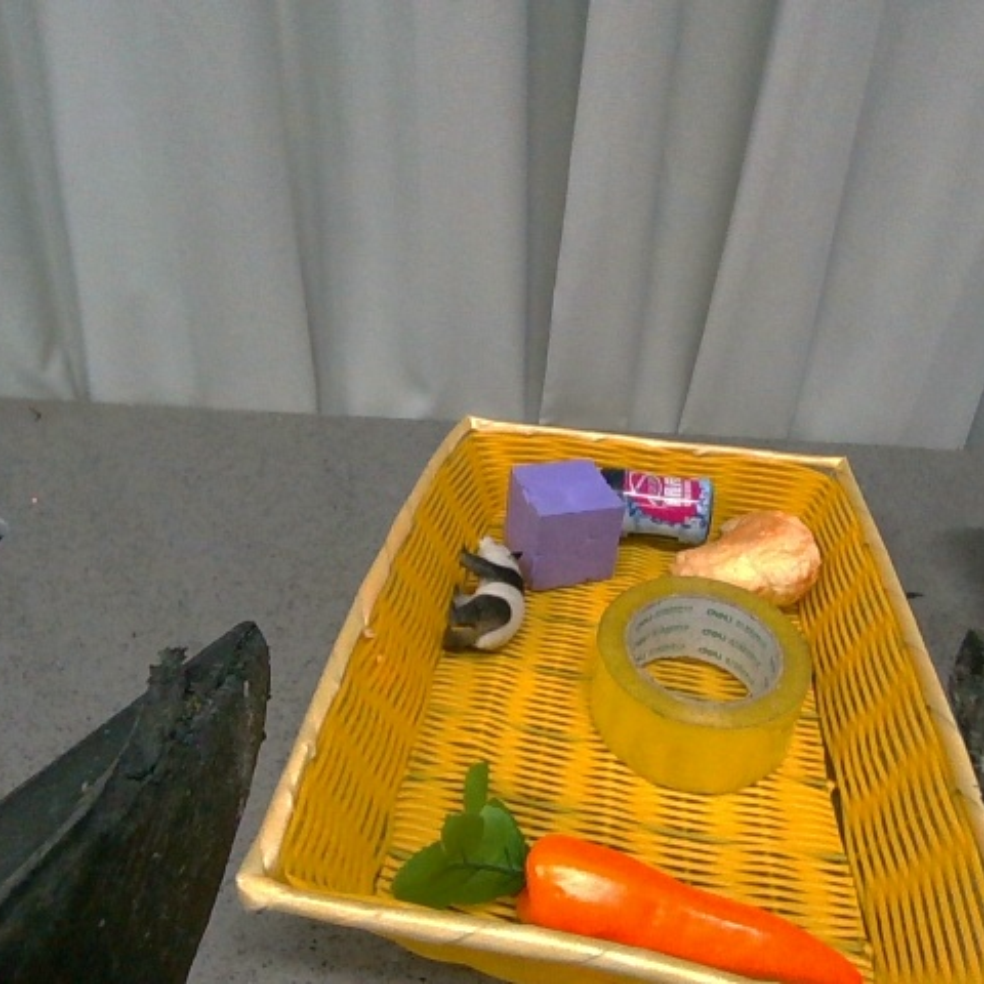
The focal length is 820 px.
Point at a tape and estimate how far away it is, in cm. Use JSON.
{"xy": [689, 743], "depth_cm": 38.7}
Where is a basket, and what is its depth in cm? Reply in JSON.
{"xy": [868, 841], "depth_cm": 37.8}
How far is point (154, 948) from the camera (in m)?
0.076
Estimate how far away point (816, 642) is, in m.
0.495
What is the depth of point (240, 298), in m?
0.667
